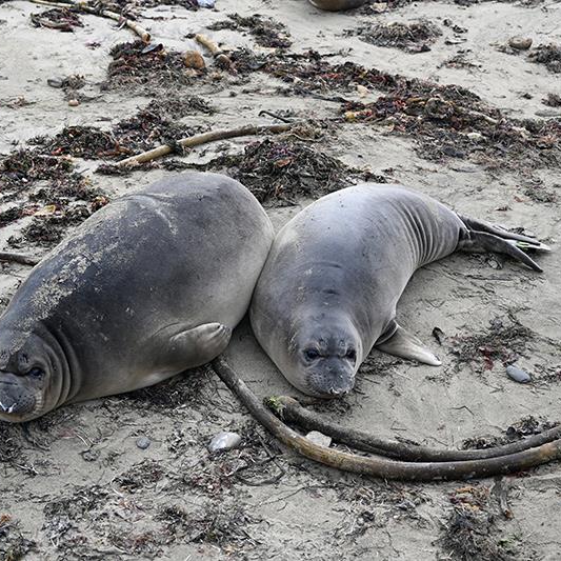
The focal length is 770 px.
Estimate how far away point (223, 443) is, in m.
3.928
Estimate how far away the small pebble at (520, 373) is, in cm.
452.7
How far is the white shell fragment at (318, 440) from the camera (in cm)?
393.0
